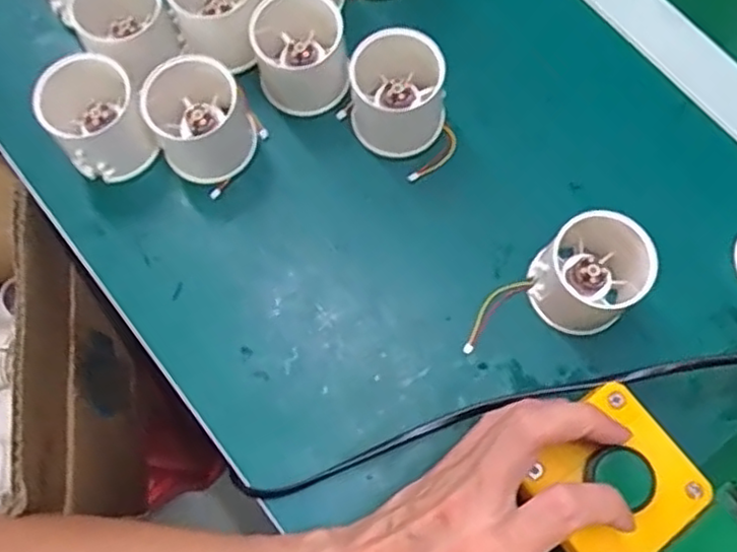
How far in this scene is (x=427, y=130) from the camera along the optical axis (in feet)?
1.332

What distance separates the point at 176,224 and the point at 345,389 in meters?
0.139

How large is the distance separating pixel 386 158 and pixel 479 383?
0.140m

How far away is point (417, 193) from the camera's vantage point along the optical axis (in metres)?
0.415

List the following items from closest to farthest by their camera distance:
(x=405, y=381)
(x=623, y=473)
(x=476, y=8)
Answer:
(x=623, y=473), (x=405, y=381), (x=476, y=8)

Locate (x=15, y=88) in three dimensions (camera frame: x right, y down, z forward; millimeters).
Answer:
(-278, -148, 552)

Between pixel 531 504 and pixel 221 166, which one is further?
pixel 221 166

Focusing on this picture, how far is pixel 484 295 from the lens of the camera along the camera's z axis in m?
0.396

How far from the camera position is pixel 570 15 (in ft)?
1.428

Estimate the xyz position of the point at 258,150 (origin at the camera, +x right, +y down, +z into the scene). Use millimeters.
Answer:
(-64, -73, 406)

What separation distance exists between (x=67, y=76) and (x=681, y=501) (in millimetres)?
387

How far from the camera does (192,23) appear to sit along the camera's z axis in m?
0.395

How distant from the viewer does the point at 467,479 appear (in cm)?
29.7

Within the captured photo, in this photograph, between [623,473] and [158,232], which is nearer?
[623,473]

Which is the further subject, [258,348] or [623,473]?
[258,348]

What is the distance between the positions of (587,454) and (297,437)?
146mm

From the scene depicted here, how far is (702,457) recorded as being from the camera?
1.215 ft

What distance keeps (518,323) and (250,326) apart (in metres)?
0.149

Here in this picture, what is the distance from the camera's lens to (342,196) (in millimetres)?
415

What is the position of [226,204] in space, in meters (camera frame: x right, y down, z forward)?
(-0.084, -0.042, 0.413)

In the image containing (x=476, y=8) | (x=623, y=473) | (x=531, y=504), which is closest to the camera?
(x=531, y=504)

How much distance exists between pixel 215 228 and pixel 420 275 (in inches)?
4.87

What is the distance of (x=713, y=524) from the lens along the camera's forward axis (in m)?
0.312
